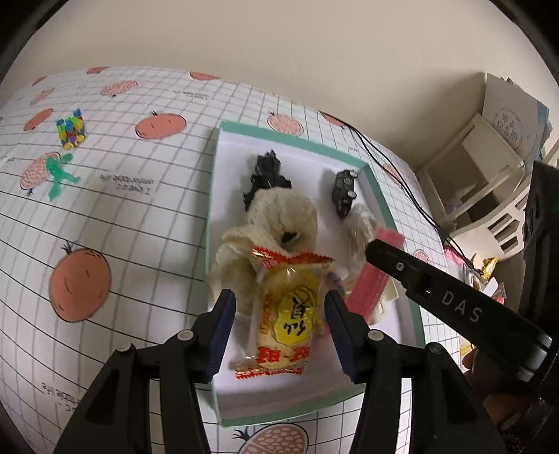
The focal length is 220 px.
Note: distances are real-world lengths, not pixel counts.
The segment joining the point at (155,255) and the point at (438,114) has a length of 62.8 centimetres.
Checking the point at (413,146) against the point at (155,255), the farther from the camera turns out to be the point at (413,146).
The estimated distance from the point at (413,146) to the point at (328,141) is 28.0 centimetres.
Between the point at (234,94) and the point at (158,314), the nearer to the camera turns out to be the point at (158,314).
